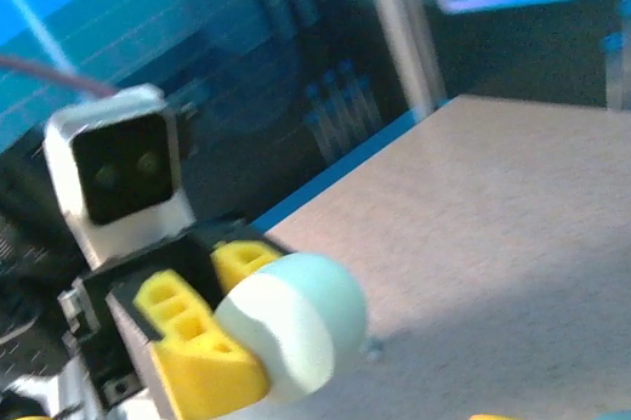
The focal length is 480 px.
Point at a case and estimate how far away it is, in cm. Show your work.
Location: (293, 322)
Endpoints: (263, 267), (337, 372)
Span in the image = sqrt((337 - 263)**2 + (372 - 267)**2) = 128 px
True span ~ 3.8 cm
Distance from the camera = focal length * true span / span in the image = 480 * 3.8 / 128 = 14.2 cm
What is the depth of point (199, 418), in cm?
15.8
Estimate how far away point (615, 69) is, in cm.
55.6
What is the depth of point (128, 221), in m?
0.20
